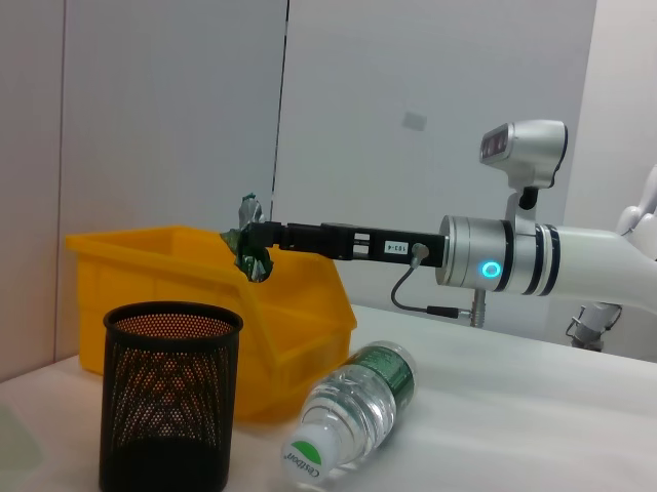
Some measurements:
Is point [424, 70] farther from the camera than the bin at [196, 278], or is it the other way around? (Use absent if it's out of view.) Point [424, 70]
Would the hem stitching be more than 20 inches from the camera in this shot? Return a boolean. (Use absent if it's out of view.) absent
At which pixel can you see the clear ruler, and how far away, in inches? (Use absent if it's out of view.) absent
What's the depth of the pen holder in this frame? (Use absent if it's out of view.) ~13.9 inches
